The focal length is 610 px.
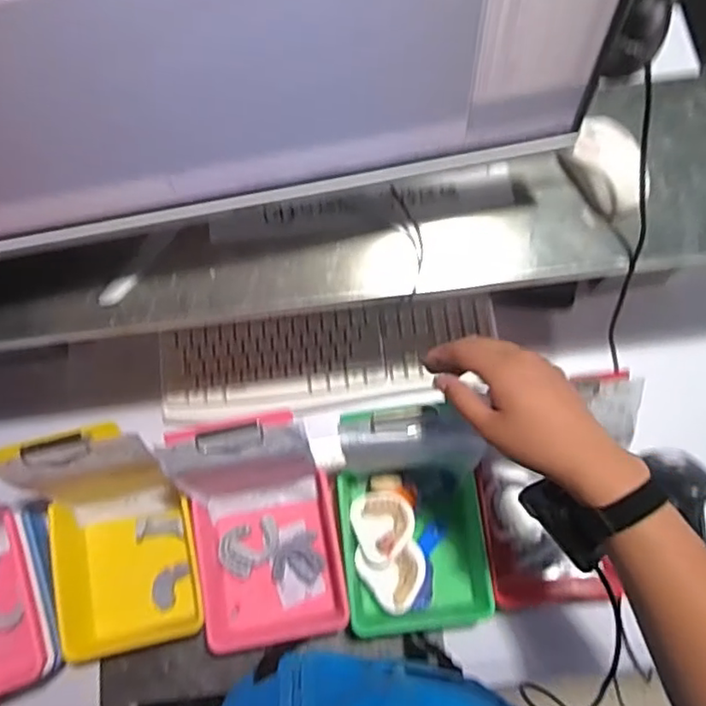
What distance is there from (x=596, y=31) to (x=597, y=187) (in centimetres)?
18.5

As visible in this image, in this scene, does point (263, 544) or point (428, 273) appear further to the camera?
point (263, 544)

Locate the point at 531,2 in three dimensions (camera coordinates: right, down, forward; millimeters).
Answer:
(109, -215, 369)

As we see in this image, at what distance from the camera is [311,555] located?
717 mm

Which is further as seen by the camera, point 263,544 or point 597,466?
point 263,544

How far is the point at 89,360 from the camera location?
80.2cm

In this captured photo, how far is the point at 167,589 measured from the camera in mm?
712

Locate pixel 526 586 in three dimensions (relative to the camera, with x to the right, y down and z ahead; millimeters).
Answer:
(200, 270, 720)

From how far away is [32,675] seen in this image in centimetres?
61.5

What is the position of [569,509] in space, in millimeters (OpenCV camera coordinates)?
(167, 120, 478)

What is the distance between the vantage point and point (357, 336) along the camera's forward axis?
76.9 centimetres

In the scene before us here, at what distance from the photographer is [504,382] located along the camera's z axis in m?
0.470

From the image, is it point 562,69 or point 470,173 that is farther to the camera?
point 470,173

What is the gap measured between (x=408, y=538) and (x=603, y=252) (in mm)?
362

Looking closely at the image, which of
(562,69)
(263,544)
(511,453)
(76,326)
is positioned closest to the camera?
(562,69)

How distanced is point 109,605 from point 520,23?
71.7 centimetres

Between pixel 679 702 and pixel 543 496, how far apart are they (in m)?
0.155

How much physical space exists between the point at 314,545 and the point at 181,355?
0.282 meters

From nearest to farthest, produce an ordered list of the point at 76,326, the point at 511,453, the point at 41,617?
the point at 511,453, the point at 76,326, the point at 41,617

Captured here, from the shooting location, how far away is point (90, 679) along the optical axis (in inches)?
27.41

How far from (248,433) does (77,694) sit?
377 mm

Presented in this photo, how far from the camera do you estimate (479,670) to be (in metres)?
0.692

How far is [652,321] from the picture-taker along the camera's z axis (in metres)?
0.813
